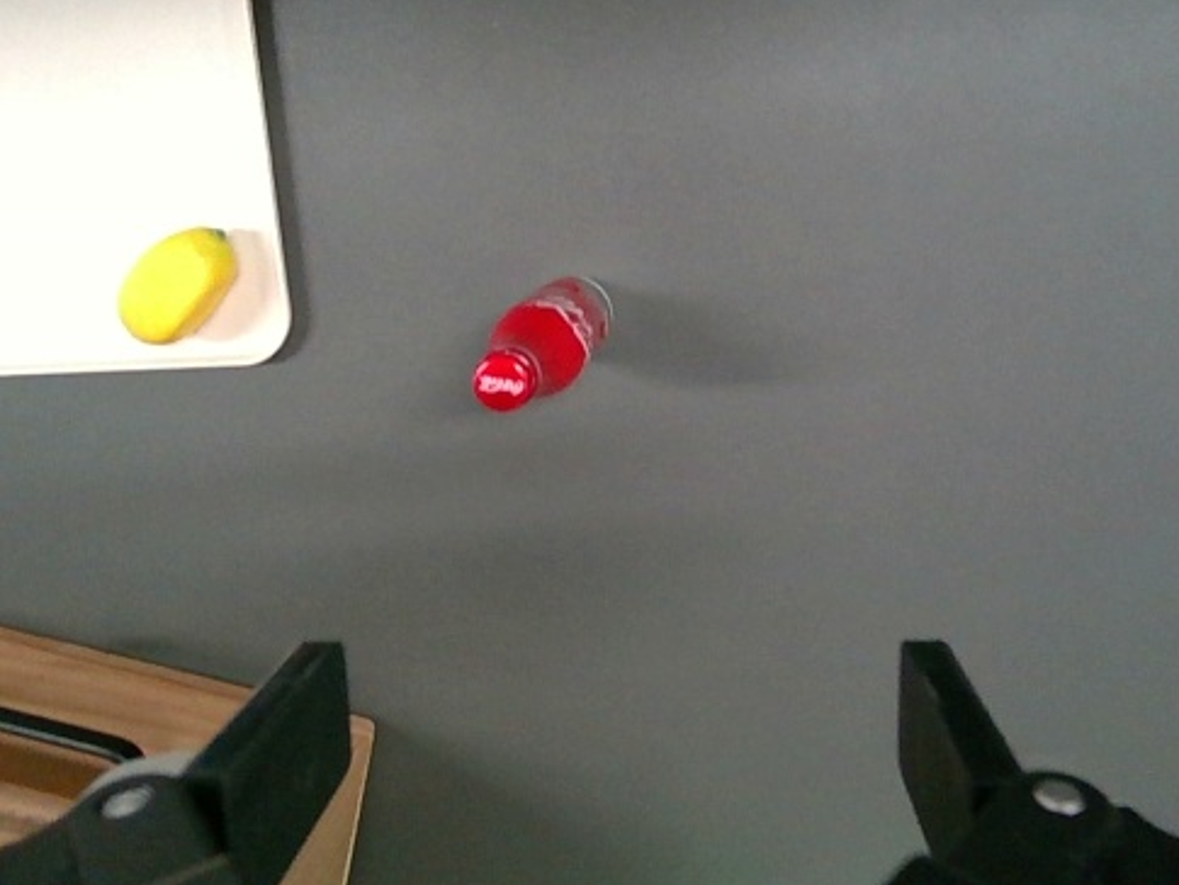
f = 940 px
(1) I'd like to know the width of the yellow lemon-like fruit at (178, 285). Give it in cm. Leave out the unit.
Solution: 5.3
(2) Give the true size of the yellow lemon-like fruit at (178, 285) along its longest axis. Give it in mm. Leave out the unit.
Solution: 81
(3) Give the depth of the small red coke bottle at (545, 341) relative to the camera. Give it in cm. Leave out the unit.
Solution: 47.3
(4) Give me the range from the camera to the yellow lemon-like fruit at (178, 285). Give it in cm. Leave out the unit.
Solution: 57.3
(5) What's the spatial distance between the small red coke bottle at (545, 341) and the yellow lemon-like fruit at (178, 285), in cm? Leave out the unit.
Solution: 26.2
